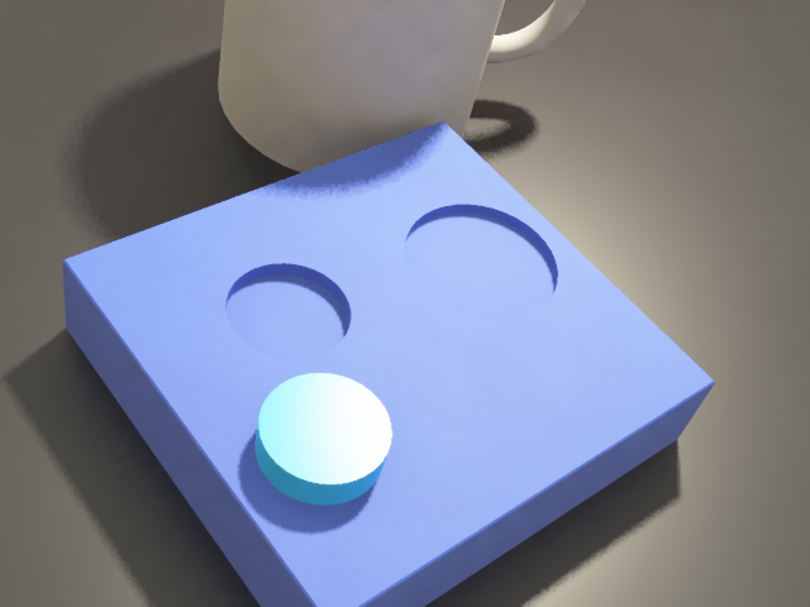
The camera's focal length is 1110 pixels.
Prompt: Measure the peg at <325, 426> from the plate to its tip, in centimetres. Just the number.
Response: 0.9

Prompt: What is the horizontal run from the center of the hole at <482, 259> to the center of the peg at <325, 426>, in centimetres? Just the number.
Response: 8.3

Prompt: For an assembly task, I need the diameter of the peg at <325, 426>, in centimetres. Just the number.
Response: 3.1

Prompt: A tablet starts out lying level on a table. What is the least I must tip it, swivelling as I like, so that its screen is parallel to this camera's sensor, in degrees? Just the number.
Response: 43

